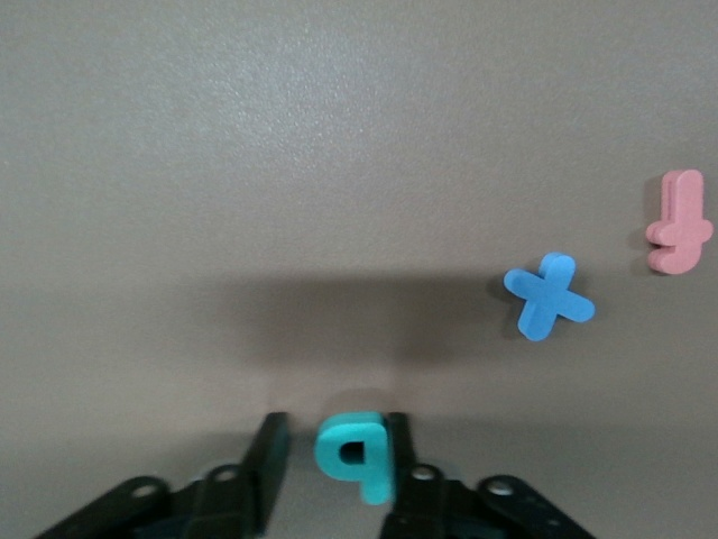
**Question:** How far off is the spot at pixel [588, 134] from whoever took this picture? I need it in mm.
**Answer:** I'd estimate 140 millimeters.

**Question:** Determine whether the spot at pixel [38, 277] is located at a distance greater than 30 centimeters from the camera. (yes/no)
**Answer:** No

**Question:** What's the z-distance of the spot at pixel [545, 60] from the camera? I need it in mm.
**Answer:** Maybe 137 millimeters.

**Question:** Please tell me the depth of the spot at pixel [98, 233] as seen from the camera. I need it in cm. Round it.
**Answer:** Somewhere near 14 centimeters.

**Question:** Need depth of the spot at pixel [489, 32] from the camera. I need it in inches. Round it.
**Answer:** Looks like 5 inches.

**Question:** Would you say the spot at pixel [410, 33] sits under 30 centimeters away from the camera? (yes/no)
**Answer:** Yes

